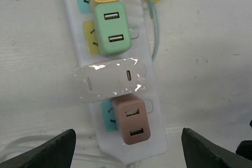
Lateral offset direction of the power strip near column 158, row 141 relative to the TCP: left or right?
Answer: right
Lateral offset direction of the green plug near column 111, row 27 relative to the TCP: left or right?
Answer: left
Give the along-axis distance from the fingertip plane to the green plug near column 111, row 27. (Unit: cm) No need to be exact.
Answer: 9
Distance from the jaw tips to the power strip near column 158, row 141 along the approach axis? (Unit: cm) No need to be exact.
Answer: 4
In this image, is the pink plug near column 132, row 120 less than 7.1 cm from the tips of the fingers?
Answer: Yes
